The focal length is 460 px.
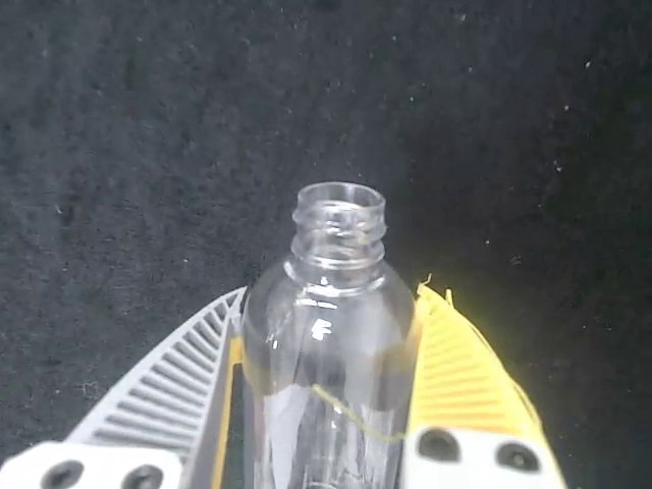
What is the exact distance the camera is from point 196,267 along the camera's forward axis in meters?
0.160

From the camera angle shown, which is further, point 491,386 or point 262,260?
point 262,260

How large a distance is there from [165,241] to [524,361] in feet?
0.436

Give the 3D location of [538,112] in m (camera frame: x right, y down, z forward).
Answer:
(0.069, -0.039, 0.142)

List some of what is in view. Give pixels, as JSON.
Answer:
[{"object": "upright clear bottle", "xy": [335, 305]}]

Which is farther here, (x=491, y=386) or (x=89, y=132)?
(x=89, y=132)

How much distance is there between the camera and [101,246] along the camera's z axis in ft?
0.524

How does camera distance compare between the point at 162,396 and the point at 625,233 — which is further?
the point at 625,233

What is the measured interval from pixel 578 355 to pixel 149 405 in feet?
0.481

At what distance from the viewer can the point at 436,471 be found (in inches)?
2.79

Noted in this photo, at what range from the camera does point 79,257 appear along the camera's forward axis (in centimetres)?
16.1

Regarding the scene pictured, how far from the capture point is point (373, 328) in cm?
11.0

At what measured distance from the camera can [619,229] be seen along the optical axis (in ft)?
0.496

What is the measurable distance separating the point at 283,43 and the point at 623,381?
16.6cm

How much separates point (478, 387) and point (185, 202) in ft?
0.346

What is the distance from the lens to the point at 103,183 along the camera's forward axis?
15.3 centimetres

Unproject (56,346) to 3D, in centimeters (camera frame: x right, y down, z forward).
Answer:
(-9.5, 4.0, 17.2)

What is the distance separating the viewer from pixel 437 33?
13.7 cm
